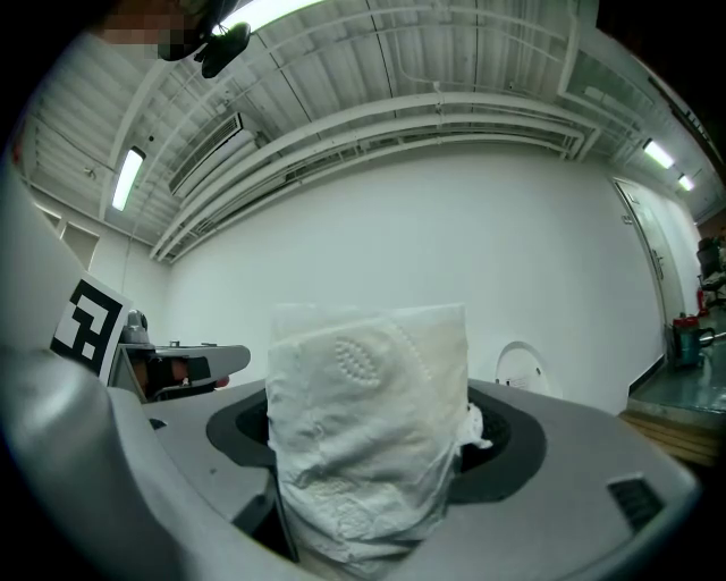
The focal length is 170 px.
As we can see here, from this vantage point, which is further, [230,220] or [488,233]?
[230,220]

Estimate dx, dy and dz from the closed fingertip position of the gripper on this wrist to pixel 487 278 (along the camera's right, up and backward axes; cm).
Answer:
(76.4, 13.4, -83.0)

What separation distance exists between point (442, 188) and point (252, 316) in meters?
1.95

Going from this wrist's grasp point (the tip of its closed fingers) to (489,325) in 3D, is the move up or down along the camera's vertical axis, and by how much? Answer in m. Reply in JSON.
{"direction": "down", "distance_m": 0.146}

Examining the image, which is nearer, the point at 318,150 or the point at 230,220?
the point at 318,150

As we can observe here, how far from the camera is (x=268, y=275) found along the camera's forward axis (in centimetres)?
142.2

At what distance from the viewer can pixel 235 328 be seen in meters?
1.42

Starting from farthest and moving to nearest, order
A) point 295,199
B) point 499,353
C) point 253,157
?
1. point 295,199
2. point 253,157
3. point 499,353

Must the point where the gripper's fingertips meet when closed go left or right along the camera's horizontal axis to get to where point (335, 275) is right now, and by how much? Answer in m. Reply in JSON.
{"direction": "left", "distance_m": 0.215}

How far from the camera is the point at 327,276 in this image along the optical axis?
4.075ft

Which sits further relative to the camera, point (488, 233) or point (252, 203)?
point (252, 203)

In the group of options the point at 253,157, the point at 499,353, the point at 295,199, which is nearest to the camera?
the point at 499,353

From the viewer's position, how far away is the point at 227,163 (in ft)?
3.75

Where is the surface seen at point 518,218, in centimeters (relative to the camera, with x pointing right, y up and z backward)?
(112.1, 53.5, -94.7)

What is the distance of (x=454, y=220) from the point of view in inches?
42.45

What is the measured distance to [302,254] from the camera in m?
1.36

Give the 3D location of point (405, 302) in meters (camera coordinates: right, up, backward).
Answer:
(0.247, -0.068, -1.043)

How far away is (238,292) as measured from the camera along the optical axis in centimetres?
150.1

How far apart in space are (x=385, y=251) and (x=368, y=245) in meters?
0.14

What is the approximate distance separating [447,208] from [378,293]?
809 millimetres

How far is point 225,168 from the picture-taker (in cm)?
118.1

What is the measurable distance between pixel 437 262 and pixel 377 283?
1.359ft

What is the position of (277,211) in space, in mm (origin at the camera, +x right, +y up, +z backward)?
(-935, 845, -1597)

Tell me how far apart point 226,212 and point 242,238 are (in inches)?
21.86

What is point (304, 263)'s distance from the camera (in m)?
1.33

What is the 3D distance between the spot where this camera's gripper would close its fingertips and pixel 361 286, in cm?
104.8

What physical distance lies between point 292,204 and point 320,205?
14.64 inches
